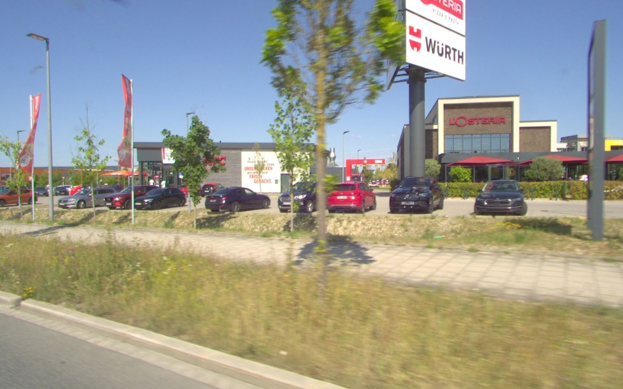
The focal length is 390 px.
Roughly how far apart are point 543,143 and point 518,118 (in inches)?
141

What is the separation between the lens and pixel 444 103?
40.4 meters

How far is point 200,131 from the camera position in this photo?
1703 cm

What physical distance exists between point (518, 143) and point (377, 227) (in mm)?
29619

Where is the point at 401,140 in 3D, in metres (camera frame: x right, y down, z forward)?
(11.53, -6.65, 49.45)

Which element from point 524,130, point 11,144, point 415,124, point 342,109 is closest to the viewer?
point 342,109

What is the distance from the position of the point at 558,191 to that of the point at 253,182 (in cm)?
3271

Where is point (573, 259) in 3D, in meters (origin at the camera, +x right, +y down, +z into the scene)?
(4.59, 1.10, 6.78)

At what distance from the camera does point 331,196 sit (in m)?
4.57

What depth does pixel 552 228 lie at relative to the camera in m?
10.6

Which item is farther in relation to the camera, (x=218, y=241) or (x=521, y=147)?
(x=521, y=147)

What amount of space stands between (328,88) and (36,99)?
23.1m

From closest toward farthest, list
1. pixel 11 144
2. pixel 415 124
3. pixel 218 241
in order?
pixel 218 241, pixel 11 144, pixel 415 124

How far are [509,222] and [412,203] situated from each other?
6155mm

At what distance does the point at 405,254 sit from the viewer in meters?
7.68

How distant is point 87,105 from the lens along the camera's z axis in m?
20.7

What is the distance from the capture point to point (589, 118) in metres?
9.81

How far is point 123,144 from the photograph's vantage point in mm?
17542

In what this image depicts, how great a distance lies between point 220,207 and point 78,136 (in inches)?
319

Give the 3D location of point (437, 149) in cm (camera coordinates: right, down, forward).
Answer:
(1339, -462, 4112)

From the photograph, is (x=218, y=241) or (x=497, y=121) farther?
(x=497, y=121)

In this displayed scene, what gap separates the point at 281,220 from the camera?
19430 millimetres

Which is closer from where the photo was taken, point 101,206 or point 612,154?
point 101,206
